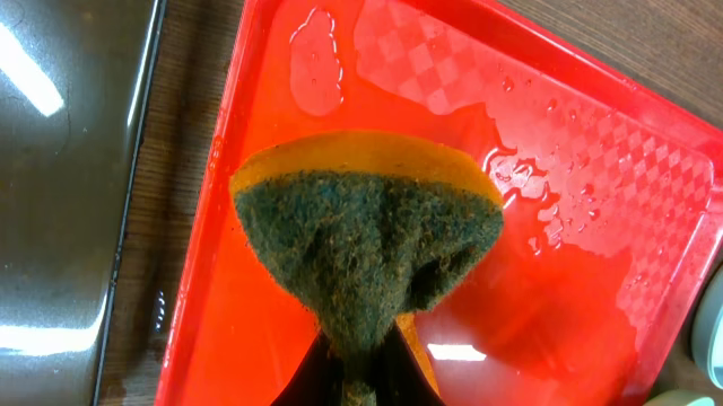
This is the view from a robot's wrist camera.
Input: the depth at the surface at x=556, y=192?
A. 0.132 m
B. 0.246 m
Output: B
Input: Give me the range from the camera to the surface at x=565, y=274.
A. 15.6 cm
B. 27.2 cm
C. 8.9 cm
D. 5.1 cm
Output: B
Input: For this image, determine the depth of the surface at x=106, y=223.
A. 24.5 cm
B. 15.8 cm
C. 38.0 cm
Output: B
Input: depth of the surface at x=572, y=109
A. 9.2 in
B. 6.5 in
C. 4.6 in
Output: A
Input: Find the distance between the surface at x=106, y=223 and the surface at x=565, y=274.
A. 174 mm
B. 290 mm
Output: B
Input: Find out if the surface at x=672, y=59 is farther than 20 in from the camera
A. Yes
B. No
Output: B
